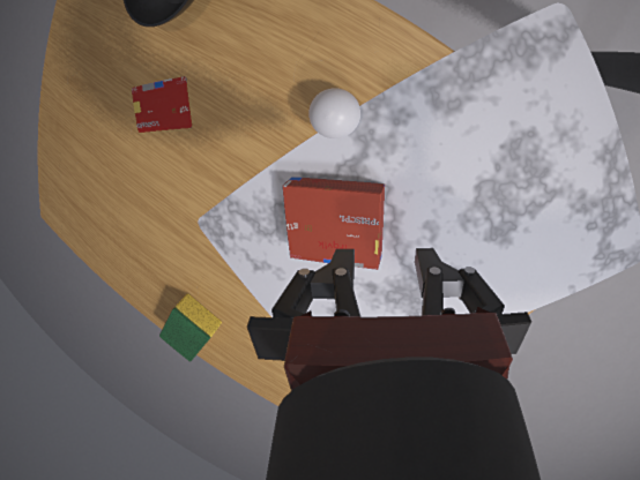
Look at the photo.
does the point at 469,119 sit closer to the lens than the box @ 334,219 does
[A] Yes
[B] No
A

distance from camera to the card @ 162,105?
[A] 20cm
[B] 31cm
B

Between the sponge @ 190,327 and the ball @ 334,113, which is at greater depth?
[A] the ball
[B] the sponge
B

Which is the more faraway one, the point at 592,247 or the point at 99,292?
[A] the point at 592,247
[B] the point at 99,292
B

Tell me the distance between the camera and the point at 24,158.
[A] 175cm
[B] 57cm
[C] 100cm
A

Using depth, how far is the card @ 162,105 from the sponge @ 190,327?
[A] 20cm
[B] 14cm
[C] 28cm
C

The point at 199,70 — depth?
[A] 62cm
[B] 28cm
B

